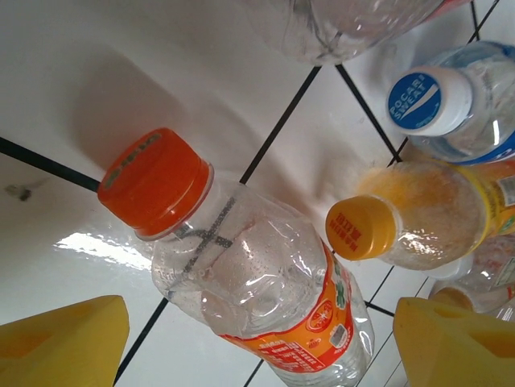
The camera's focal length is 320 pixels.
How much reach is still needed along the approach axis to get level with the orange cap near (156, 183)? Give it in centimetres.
0.9 cm
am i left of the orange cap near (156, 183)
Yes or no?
no
